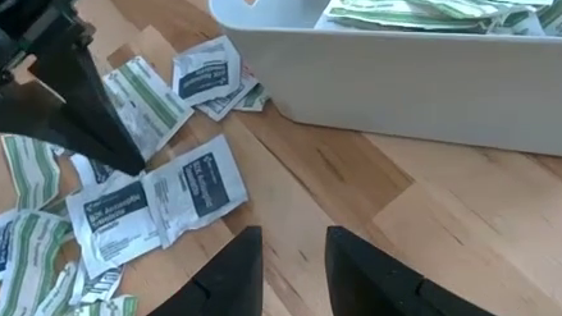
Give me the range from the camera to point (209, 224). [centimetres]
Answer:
22.4
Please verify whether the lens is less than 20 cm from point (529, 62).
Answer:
yes
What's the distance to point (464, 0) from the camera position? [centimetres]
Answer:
20.2
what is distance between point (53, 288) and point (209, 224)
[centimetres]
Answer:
9.9
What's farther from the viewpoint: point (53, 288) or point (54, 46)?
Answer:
point (53, 288)
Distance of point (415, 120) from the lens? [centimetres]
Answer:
20.0
